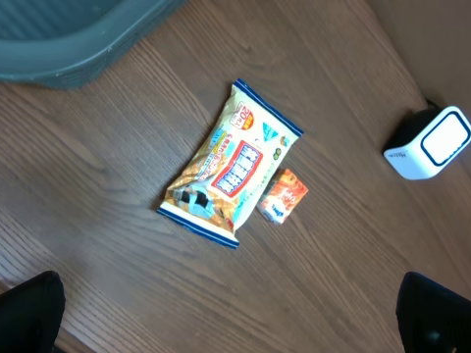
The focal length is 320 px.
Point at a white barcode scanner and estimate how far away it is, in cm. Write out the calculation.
Position in the image: (432, 136)
Opposite edges: (408, 119), (448, 162)
Apparent size = sqrt((448 - 408)**2 + (162 - 119)**2) = 59 px
Real size ~ 10.4 cm
Depth = focal length * real size / apparent size = 320 * 10.4 / 59 = 56.4 cm
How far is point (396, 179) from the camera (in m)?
0.62
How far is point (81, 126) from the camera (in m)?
0.41
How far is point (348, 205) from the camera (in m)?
0.58
